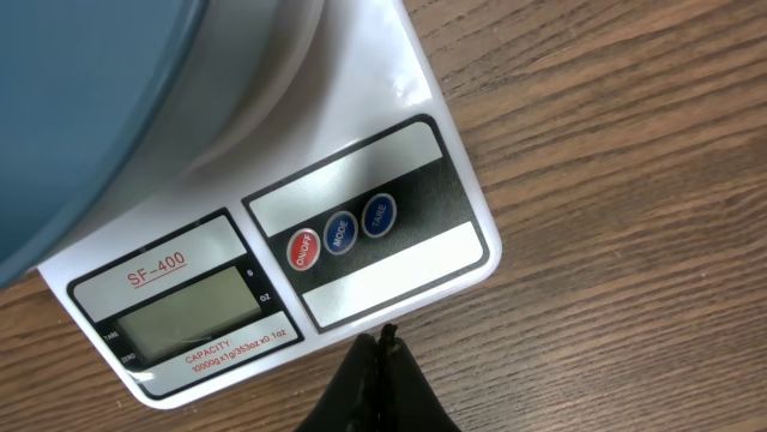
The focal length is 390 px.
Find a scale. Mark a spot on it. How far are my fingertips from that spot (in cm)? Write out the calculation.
Where the fingertips would meet: pixel (381, 354), depth ≈ 9.5 cm
Scale: pixel (320, 228), depth ≈ 13.1 cm
Ahead = object depth - fingertip depth = 13.1 - 9.5 = 3.6 cm
Right of the fingertips ≈ -2.1 cm
Down from the fingertips ≈ -3.0 cm
Total distance = √(ahead² + right² + down²) = √(3.6² + (-2.1)² + (-3.0)²) = 5.1 cm
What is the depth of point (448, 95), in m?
0.140
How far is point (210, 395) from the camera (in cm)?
16.6
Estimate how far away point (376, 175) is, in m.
0.126
